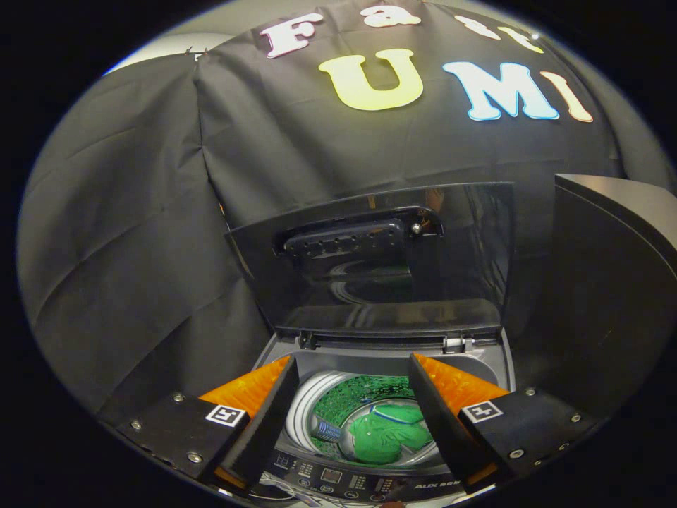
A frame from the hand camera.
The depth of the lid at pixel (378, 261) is 27 centimeters.
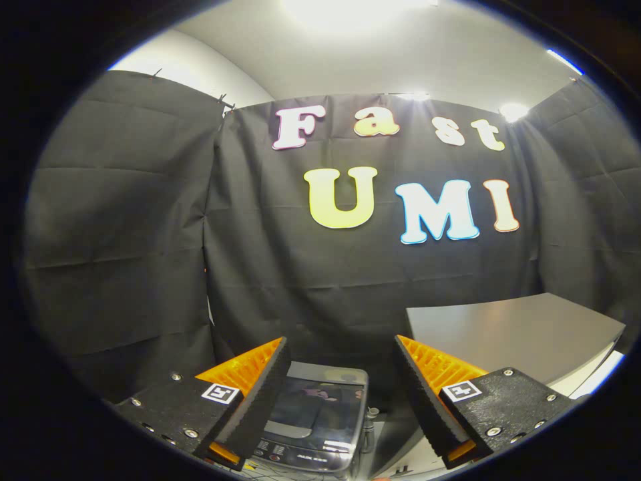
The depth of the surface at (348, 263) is 89 centimeters.
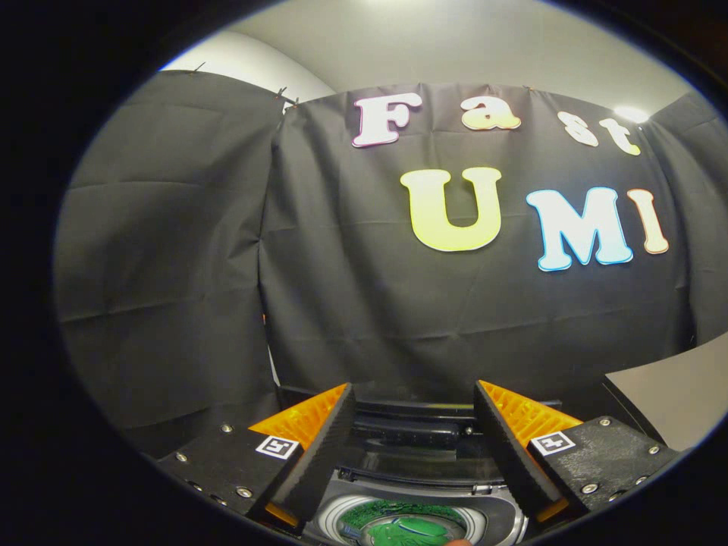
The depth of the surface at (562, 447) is 4 centimeters.
